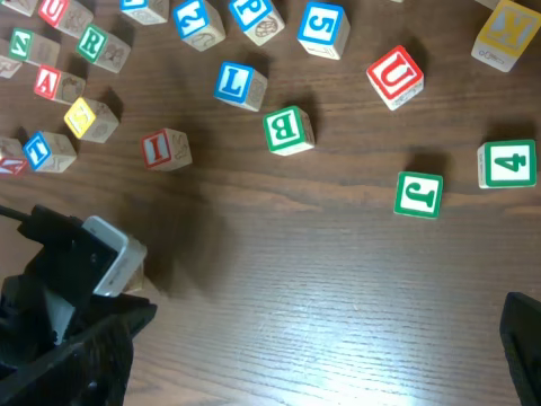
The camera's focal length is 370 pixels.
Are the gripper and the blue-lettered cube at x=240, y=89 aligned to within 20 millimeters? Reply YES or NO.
NO
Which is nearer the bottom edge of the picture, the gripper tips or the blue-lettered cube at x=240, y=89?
The gripper tips are nearer the bottom of the picture than the blue-lettered cube at x=240, y=89.
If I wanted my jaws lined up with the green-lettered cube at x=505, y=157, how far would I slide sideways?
Taken left-right from the claw, the green-lettered cube at x=505, y=157 is located 132 millimeters to the right.
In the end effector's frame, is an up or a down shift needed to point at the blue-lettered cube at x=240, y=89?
In the end effector's frame, pointing straight at the blue-lettered cube at x=240, y=89 requires the gripper to move up.
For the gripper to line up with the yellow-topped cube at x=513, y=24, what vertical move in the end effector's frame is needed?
To bring the jaws onto the yellow-topped cube at x=513, y=24 vertically in the wrist view, the gripper should travel 78 millimeters up.
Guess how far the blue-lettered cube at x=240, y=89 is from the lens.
The distance from the camera to the blue-lettered cube at x=240, y=89 is 296 millimeters.
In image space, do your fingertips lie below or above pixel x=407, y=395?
In the image, the fingertips are above pixel x=407, y=395.
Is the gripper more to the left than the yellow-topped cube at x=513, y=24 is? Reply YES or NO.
YES
